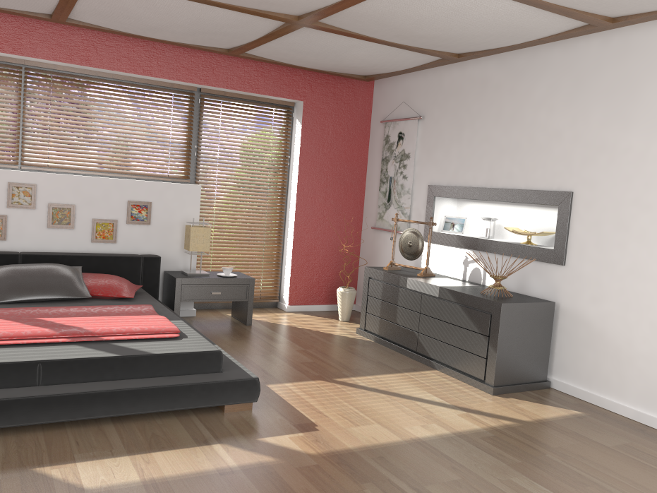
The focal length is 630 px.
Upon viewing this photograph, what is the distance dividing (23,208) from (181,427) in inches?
110

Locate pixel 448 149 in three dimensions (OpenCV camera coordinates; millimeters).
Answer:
(1046, -846, 5434)

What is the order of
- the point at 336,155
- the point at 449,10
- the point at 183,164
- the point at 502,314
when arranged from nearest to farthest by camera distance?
the point at 449,10
the point at 502,314
the point at 183,164
the point at 336,155

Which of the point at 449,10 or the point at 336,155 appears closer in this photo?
the point at 449,10

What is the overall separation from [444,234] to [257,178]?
201cm

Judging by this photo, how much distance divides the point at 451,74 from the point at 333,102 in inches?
53.7

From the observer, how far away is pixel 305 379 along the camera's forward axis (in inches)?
162

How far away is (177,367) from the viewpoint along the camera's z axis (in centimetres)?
338

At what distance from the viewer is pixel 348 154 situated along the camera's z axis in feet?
21.2

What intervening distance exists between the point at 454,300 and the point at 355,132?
2630 millimetres

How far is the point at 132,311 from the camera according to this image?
4.19 metres

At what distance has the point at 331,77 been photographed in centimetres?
628

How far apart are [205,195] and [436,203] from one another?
2177 mm

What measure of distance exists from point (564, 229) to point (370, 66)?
7.17ft

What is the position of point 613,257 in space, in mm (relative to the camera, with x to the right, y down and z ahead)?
(1822, 70, 3964)

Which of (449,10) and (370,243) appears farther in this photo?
(370,243)

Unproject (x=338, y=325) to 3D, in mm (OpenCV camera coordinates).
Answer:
(93, 741, 5847)

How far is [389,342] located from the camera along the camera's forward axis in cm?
512

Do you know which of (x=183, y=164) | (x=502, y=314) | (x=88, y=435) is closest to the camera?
(x=88, y=435)

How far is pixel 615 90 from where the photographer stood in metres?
3.99

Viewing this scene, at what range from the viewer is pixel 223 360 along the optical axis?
373 cm

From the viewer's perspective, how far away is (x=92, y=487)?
2.49m
